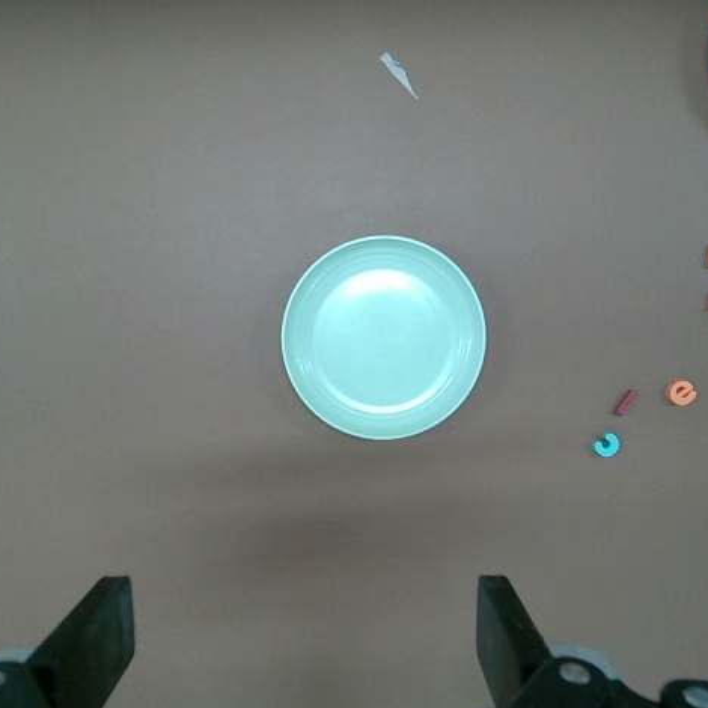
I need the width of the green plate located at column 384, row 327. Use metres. about 0.196 metres
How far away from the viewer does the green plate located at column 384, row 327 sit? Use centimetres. about 58.3 centimetres
